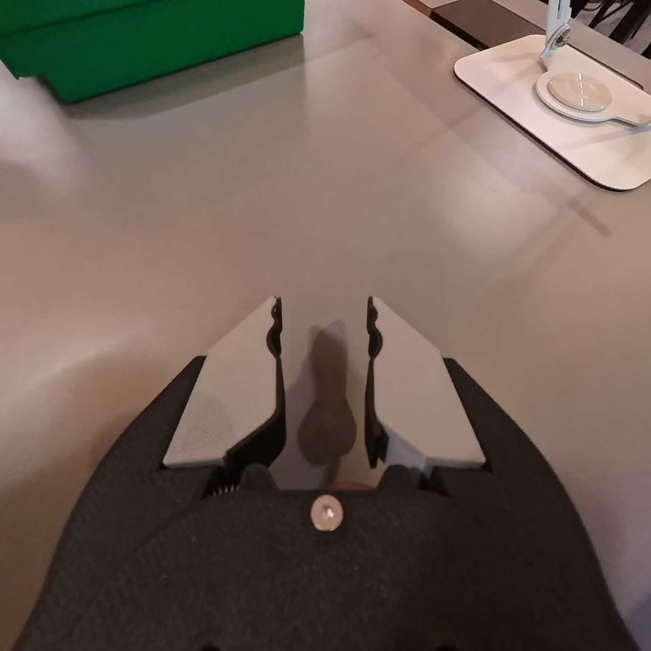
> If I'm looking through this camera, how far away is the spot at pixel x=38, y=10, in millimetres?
Roughly 197 millimetres.
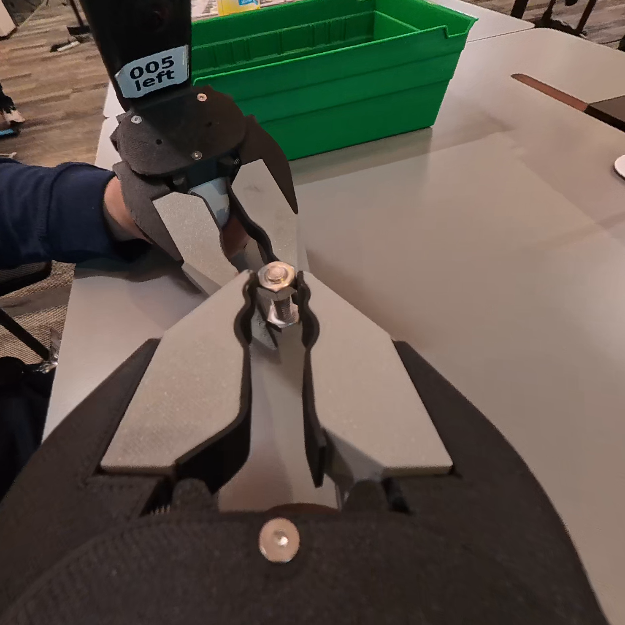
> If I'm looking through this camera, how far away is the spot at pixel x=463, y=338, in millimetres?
Roughly 242 millimetres.
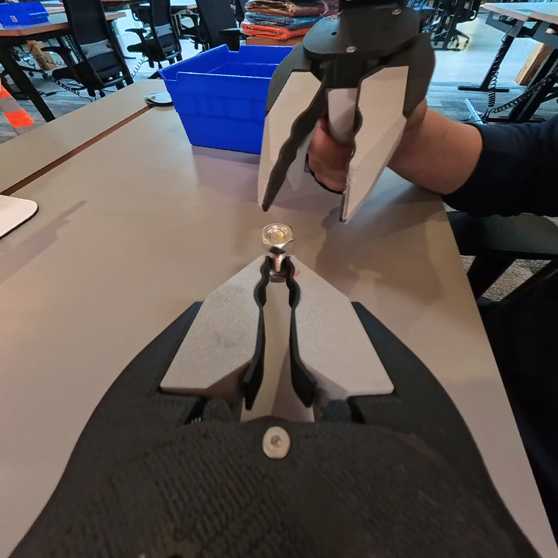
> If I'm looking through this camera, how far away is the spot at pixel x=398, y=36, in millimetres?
Roughly 142 millimetres.
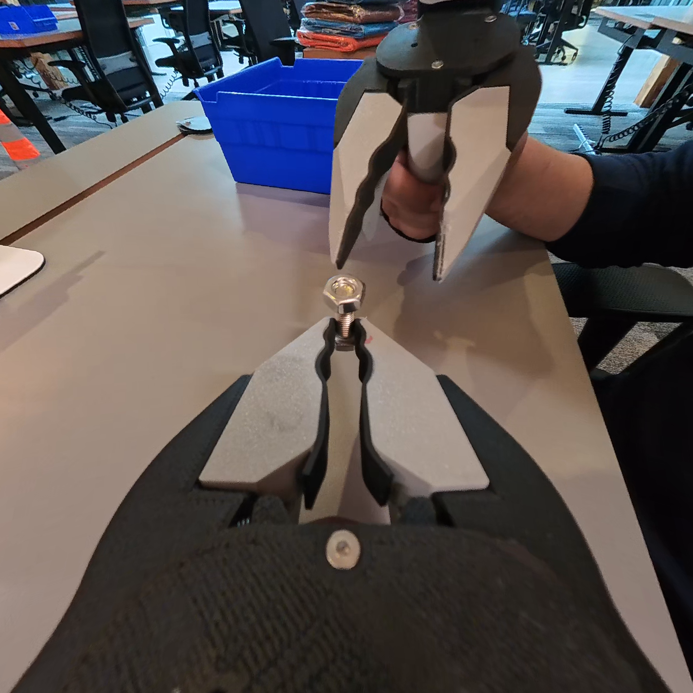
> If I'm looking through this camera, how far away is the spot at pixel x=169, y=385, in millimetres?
Roughly 210 millimetres.
